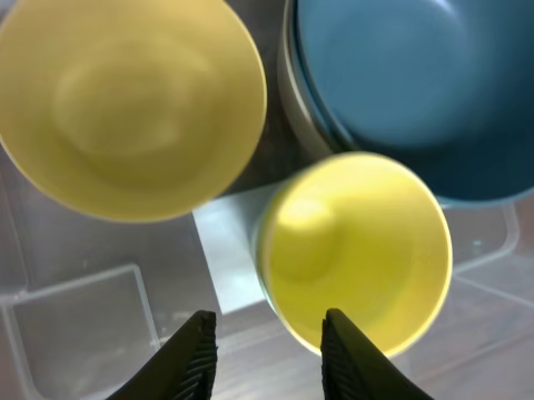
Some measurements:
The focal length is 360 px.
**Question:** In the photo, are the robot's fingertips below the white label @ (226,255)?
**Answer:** Yes.

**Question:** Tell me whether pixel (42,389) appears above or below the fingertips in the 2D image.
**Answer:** Pixel (42,389) appears below the fingertips in the 2D image.

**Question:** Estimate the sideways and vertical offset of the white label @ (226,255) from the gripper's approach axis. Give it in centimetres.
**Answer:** It's 2.2 centimetres to the left and 6.1 centimetres down.

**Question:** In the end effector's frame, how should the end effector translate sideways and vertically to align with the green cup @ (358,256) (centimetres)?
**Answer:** Aligning the claw with the green cup @ (358,256) in gripper coordinates takes 5.3 centimetres to the right and 4.0 centimetres down.

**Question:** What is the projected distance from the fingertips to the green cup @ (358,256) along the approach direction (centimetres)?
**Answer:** It's 9.0 centimetres.

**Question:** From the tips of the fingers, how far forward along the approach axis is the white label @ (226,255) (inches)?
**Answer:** Close to 4.8 inches.

